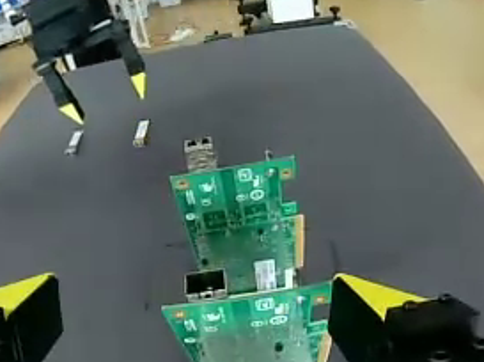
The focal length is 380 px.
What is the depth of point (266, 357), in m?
0.16
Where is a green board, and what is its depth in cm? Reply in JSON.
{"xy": [238, 219], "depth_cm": 21.1}
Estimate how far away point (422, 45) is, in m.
2.09
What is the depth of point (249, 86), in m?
0.56
